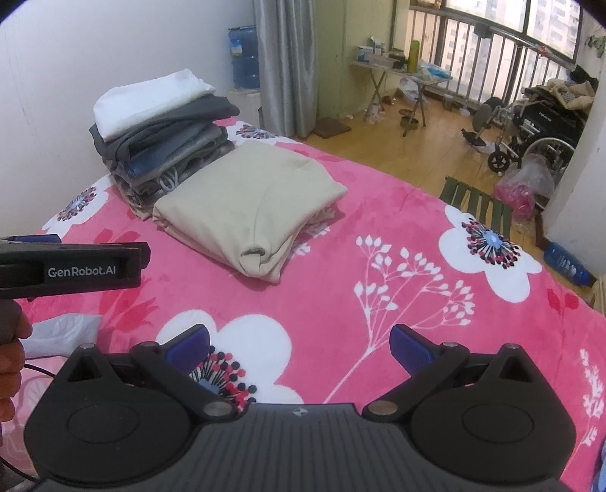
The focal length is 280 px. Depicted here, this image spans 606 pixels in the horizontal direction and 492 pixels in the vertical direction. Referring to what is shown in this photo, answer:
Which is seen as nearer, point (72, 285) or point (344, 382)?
point (72, 285)

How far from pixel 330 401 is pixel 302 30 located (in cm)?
153.2

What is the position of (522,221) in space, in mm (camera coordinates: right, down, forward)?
(1136, -201, 1125)

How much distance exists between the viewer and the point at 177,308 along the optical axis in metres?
0.347

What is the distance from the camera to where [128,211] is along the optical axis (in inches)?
18.38

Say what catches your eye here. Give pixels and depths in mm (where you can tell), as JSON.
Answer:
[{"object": "wheelchair", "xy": [530, 129]}, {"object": "small folding table", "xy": [402, 76], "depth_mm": 1299}, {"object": "beige garment", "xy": [250, 204], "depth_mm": 390}]

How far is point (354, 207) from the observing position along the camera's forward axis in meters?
0.455

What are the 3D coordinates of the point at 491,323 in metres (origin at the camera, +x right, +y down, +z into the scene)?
(0.262, 0.087, 0.323)

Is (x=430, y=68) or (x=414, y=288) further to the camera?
(x=430, y=68)

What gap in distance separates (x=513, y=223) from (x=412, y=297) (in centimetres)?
121.8

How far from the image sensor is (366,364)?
303mm

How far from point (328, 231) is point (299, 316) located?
0.145m

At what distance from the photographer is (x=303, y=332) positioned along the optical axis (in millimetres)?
328

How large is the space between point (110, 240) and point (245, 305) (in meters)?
0.297

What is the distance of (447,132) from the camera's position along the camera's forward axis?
5.622 ft

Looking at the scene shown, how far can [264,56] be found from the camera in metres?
1.095

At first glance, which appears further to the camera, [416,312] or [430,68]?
[430,68]

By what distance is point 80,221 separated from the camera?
1.476ft
